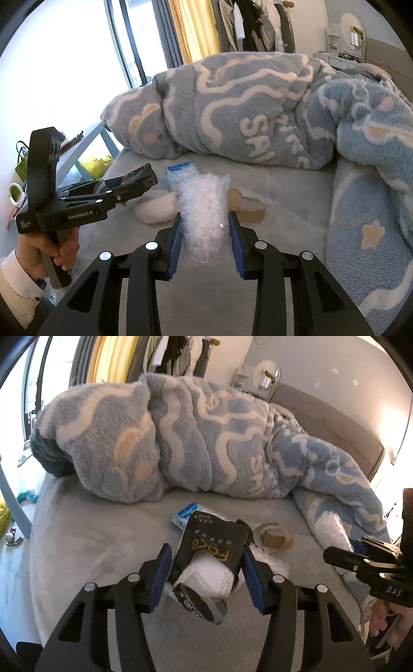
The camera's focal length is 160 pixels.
Question: Give me the range from the camera to the yellow bag @ (97, 164).
Answer: 105.3 centimeters

Question: In this picture, how far from the camera is point (178, 123)?
Answer: 27.4 centimeters

Question: Say the depth of point (148, 233).
Answer: 20.2 centimeters

